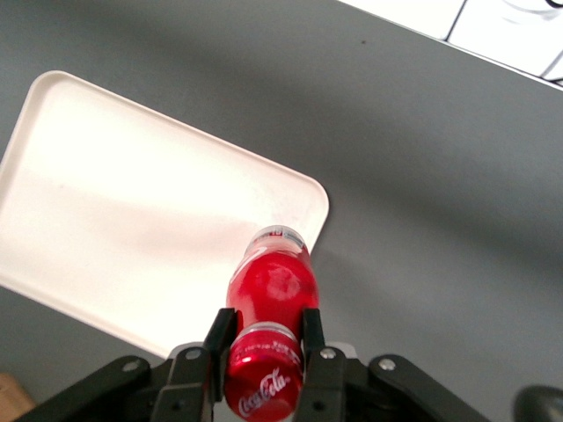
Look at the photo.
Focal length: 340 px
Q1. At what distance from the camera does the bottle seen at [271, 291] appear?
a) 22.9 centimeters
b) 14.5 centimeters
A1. b)

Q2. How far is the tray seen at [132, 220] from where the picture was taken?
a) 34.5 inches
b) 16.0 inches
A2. b)

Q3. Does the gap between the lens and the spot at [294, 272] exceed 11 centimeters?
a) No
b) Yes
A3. b)

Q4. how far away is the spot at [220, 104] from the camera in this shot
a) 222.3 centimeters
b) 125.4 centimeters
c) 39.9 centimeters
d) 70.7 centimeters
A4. c)

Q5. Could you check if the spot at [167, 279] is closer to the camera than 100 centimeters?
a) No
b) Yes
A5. b)

